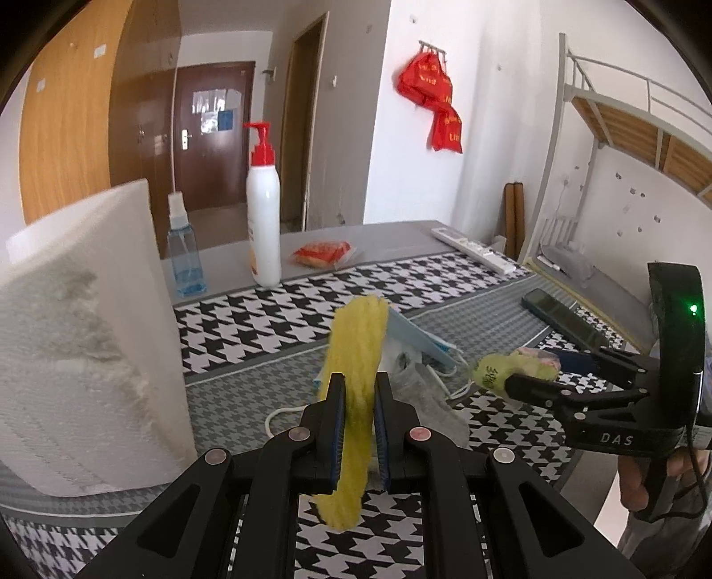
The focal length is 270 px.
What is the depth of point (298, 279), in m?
0.355
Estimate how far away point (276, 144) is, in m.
2.442
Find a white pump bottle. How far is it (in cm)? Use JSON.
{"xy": [263, 214], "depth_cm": 27.7}
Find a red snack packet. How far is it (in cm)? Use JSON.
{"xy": [321, 254], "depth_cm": 37.6}
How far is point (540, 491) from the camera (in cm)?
4.8
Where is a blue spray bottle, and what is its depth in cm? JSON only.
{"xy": [184, 254], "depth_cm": 27.5}
